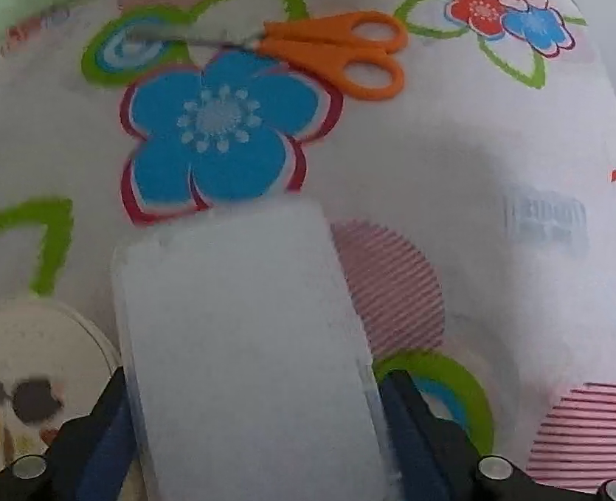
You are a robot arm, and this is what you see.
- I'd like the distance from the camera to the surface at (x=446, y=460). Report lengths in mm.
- 78 millimeters
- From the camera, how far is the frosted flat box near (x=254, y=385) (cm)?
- 9.7 centimeters
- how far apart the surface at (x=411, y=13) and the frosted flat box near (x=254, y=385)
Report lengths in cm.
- 17.9 centimeters
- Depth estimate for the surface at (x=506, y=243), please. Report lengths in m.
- 0.144 meters
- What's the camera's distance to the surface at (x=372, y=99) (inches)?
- 6.6 inches
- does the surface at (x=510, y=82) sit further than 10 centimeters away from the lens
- yes
